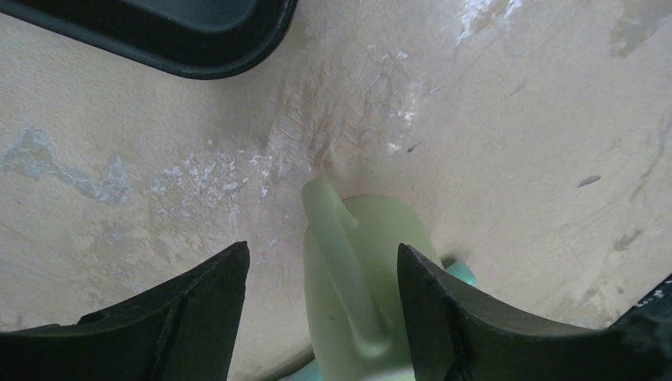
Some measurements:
The arm's lateral step to align the jaws with the light green mug is 0.017 meters right.
The forward distance from the fingertips along the gripper's axis to the light green mug is 0.019 meters.
